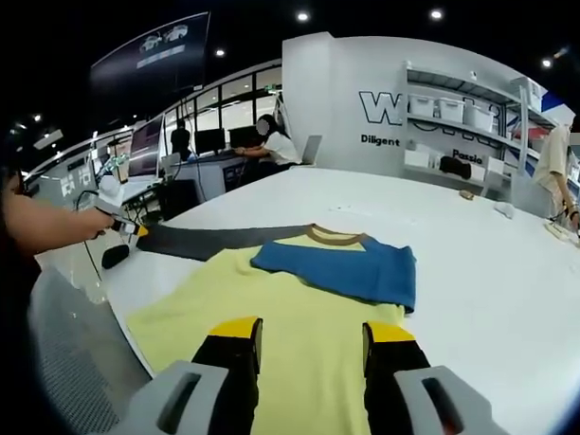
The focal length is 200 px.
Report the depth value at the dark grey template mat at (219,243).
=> I'd estimate 43.8 centimeters.
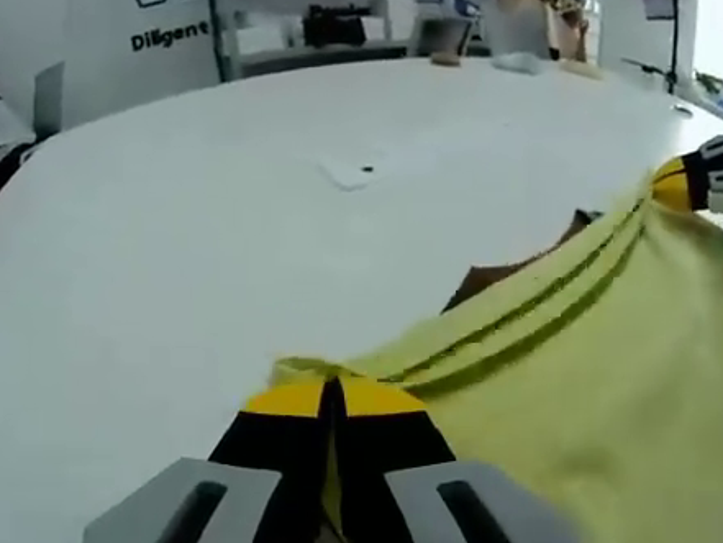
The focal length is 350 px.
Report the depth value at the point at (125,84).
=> I'd estimate 160.5 centimeters.
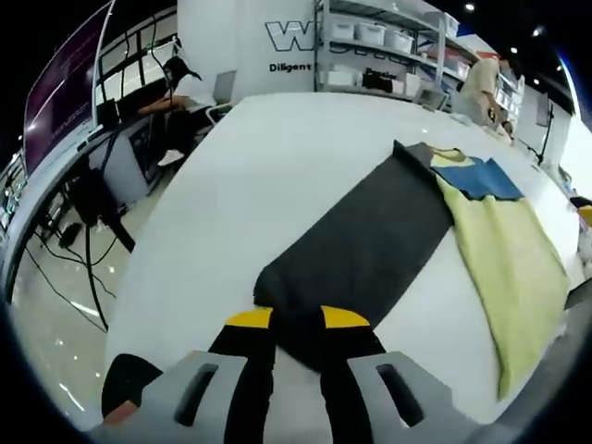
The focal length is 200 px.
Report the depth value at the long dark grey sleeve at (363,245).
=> I'd estimate 16.5 centimeters.
